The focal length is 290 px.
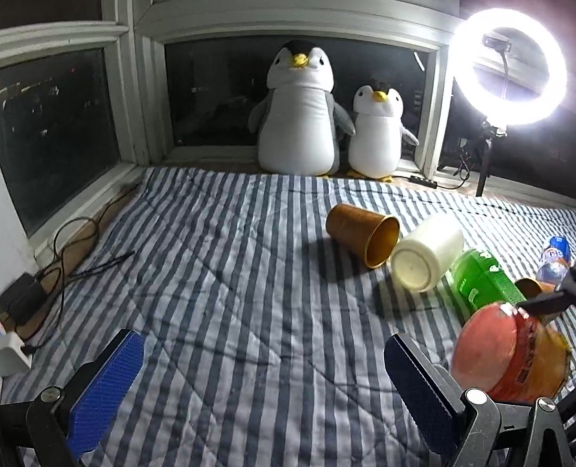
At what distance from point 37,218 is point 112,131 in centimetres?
31.3

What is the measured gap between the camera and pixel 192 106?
0.689m

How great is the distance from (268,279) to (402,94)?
57.1 cm

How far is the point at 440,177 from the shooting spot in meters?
0.684

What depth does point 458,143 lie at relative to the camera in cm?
65.2

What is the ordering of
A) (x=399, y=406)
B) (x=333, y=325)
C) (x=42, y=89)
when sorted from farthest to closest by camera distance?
(x=42, y=89) → (x=333, y=325) → (x=399, y=406)

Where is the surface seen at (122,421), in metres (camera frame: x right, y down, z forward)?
(-0.146, 0.170, 0.192)

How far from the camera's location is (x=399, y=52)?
566mm

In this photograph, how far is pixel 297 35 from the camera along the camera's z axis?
56.8cm

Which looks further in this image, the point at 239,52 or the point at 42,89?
the point at 239,52

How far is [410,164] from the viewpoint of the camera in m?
0.708

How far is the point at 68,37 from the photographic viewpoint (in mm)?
334

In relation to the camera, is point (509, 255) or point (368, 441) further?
point (509, 255)

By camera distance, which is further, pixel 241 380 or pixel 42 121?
pixel 42 121

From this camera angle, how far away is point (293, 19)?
19.76 inches

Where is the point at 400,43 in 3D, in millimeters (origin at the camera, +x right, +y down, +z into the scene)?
(265, -435, 534)

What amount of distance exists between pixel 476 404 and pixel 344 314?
262 mm

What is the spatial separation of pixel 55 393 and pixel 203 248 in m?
0.352

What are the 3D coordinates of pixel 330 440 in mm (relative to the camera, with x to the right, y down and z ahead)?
(40, 172, 199)

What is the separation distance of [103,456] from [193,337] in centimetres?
15.9

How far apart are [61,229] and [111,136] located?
0.307 meters

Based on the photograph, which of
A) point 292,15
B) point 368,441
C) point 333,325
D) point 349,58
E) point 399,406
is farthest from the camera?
point 349,58

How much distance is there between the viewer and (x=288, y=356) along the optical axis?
0.270 meters
